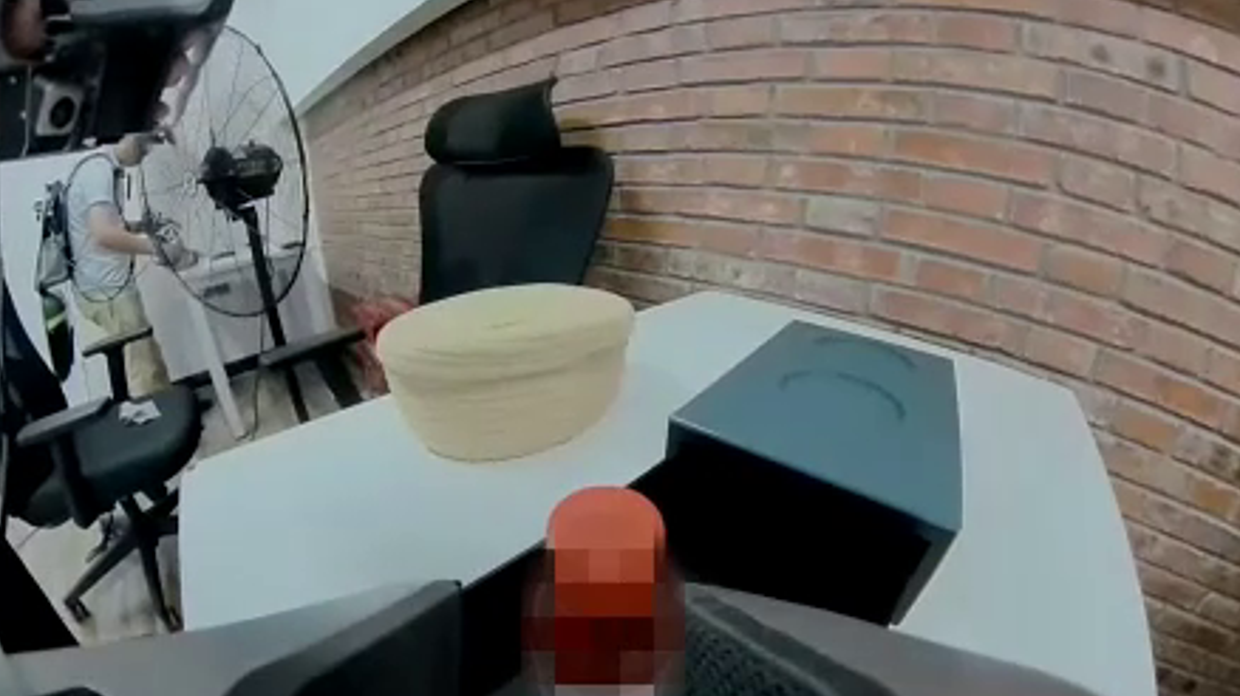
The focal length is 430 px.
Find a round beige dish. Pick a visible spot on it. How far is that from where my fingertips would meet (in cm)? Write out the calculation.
Where the fingertips would meet: pixel (534, 589), depth ≈ 10.7 cm
Round beige dish: pixel (499, 372), depth ≈ 28.7 cm
Ahead = object depth - fingertip depth = 28.7 - 10.7 = 18.0 cm
Right of the fingertips ≈ -3.4 cm
Down from the fingertips ≈ -6.4 cm
Straight-line distance = sqrt(ahead^2 + right^2 + down^2) = sqrt(18.0^2 + (-3.4)^2 + (-6.4)^2) = 19.4 cm
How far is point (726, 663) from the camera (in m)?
0.071
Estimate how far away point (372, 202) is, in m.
1.704
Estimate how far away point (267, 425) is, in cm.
188.2
